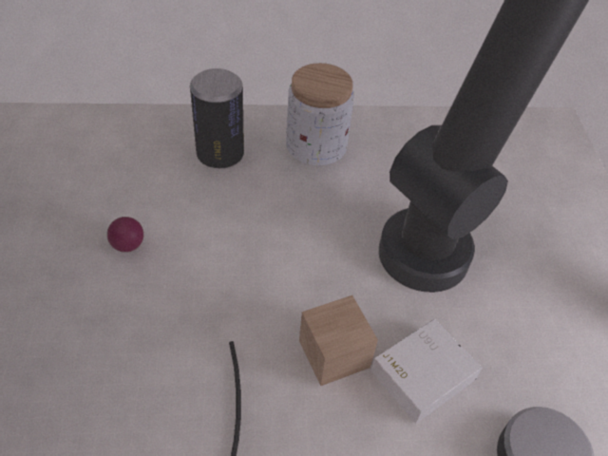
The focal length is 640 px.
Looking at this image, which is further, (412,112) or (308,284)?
(412,112)

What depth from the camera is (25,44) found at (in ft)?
8.253

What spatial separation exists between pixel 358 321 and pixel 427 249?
0.134 meters

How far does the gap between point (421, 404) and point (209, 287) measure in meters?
0.273

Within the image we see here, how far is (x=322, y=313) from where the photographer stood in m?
0.666

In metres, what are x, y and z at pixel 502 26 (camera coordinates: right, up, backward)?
(0.177, 0.180, -0.576)

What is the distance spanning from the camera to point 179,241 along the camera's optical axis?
31.17 inches

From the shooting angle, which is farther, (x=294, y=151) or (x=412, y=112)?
(x=412, y=112)

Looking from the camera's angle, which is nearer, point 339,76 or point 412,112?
point 339,76

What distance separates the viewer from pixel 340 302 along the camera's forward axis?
2.219 ft

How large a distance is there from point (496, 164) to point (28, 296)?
63.4cm

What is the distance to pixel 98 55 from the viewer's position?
2.494 metres

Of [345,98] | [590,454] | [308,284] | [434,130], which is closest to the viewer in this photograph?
[590,454]

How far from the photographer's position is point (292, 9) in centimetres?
278.6

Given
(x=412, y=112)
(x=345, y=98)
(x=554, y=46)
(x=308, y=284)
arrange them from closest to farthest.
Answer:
(x=554, y=46)
(x=308, y=284)
(x=345, y=98)
(x=412, y=112)

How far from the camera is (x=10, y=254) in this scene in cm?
76.6

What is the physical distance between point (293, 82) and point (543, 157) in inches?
15.13

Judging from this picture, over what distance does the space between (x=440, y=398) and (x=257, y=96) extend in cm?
188.6

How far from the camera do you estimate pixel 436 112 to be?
98.2 cm

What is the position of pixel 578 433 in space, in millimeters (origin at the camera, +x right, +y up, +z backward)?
(264, -198, -622)

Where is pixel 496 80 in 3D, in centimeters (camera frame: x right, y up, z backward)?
(17.7, 13.6, -59.3)

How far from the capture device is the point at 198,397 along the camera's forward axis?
0.661 meters

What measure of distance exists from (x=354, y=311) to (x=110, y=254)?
308mm
